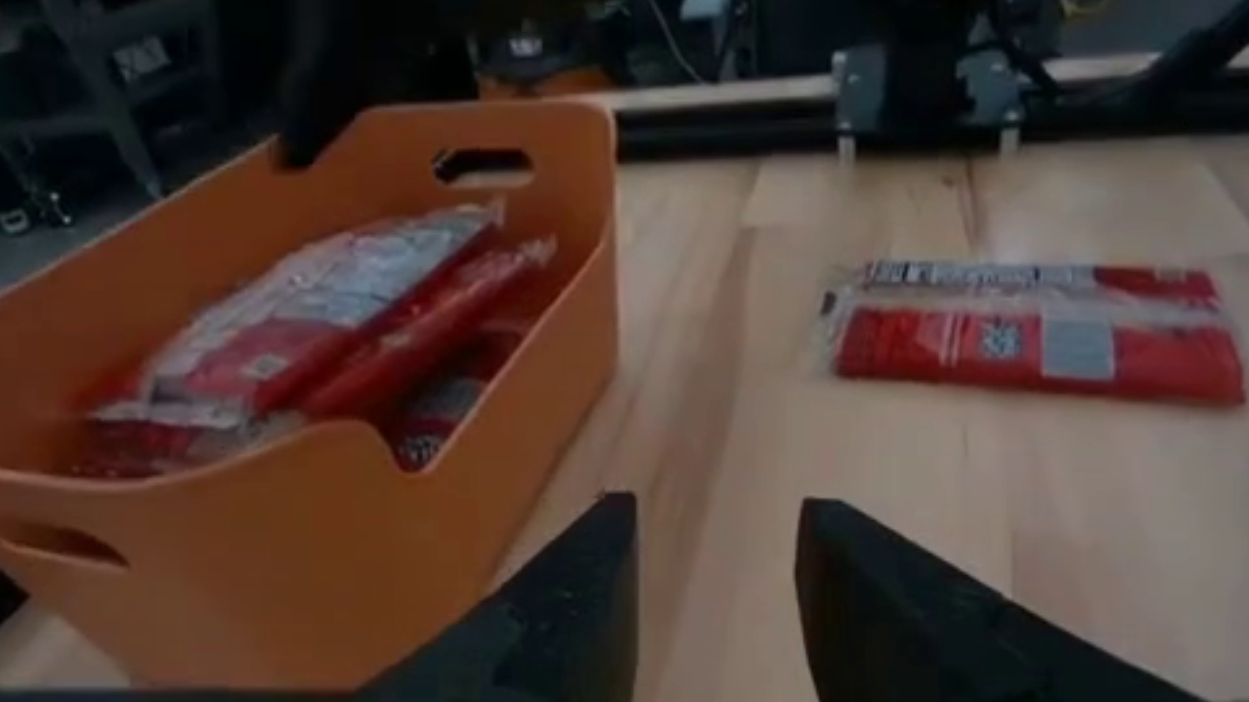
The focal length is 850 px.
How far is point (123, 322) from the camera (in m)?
0.338
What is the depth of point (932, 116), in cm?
57.6
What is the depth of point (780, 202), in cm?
55.0
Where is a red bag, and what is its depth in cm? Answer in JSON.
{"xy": [1067, 330], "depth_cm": 36.9}
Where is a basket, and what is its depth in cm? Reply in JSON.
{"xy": [262, 570], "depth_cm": 22.2}
